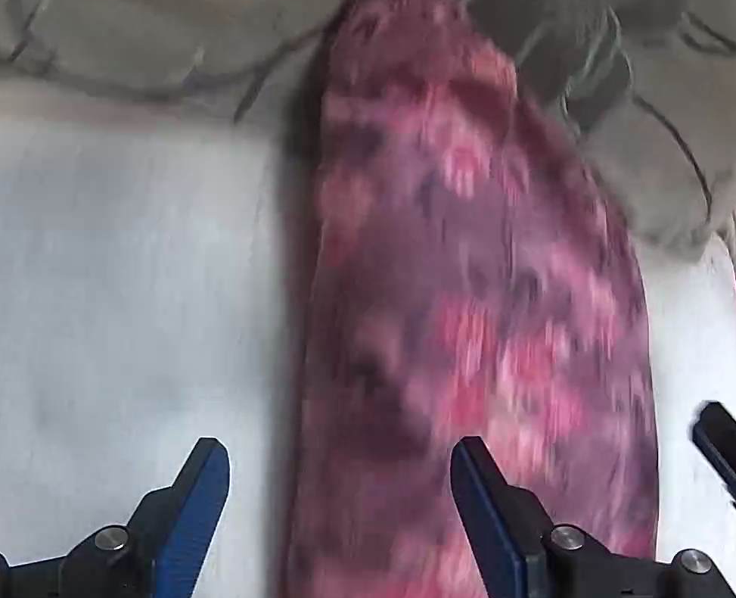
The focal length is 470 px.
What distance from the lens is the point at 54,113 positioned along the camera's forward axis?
0.16m

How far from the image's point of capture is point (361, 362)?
147mm

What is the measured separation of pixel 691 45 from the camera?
18.6 centimetres

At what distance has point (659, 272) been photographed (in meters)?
0.33

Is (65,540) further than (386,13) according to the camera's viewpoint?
No

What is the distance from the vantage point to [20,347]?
131 mm

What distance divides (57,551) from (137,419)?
57 millimetres

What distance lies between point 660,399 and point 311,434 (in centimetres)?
26.1

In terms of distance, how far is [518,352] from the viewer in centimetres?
16.8

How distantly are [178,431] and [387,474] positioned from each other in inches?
2.88

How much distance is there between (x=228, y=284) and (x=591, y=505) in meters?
0.18

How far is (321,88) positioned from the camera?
20.3 centimetres

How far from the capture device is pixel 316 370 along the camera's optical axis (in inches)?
6.19

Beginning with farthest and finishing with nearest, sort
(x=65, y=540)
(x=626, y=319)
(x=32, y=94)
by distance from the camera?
(x=626, y=319) → (x=32, y=94) → (x=65, y=540)

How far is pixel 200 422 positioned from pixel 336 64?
15.5 cm

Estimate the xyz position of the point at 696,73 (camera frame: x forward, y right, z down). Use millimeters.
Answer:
(200, 193, -134)

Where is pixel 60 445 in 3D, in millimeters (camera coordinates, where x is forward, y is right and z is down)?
(127, -104, 48)

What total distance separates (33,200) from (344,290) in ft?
0.43

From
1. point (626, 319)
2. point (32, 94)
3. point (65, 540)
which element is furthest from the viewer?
point (626, 319)

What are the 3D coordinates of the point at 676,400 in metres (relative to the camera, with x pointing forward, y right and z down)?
(0.289, 0.233, 0.071)

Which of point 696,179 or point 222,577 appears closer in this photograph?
point 222,577

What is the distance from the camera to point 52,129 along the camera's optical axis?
16.2cm

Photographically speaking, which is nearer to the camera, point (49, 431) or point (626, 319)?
point (49, 431)
